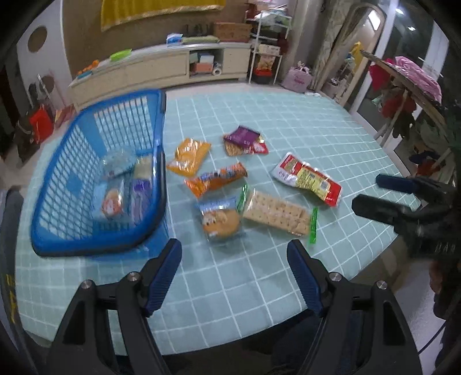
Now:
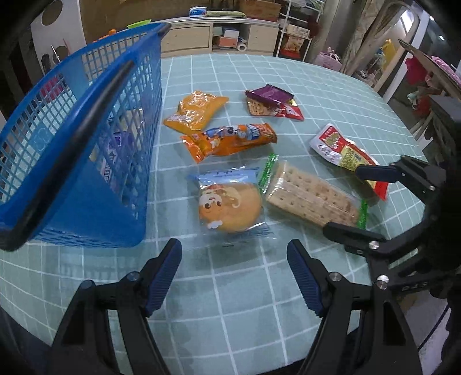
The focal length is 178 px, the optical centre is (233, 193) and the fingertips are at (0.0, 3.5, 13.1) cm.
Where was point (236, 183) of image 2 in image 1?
[223, 208]
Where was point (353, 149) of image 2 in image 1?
[308, 169]
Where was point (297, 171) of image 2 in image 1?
[262, 195]
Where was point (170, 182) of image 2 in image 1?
[180, 210]
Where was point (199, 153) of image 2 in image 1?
[198, 191]
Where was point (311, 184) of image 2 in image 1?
[272, 202]
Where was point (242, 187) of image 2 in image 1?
[227, 211]
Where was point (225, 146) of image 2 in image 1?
[213, 184]
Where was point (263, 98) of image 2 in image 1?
[236, 142]
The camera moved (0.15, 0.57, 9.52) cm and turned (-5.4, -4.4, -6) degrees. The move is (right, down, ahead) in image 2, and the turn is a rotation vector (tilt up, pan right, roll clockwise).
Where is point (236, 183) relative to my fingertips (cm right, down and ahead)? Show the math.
Match in image 1: (223, 208)
Lens distortion: small
Without the rotation = (223, 208) rotated by (5.4, 4.4, 6) degrees = (236, 191)
Shift in y = 191 - 183 = 8 px, too small to triangulate
Estimated depth ~ 14.6 cm
Right of the camera = (x - centre x) * depth / focal length = (236 - 233) * 14.6 / 178 = 0.2 cm
Down from the camera = (y - centre y) * depth / focal length = (183 - 193) * 14.6 / 178 = -0.8 cm
From the fingertips = (right, down, depth) - fingertips = (0.2, -0.8, 14.6) - (0.0, 3.5, 13.1) = (0.2, -4.3, 1.5) cm
Between the fingers? no
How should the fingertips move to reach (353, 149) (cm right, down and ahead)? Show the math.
Match in image 1: (308, 169)
Lens distortion: too large to triangulate
Estimated depth ~ 20.6 cm
Right of the camera ~ 17.3 cm
Down from the camera ~ -6.3 cm
From the fingertips = (right, down, depth) - fingertips = (17.3, -6.3, 20.6) - (0.0, 3.5, 13.1) = (17.3, -9.8, 7.5) cm
Between the fingers? no
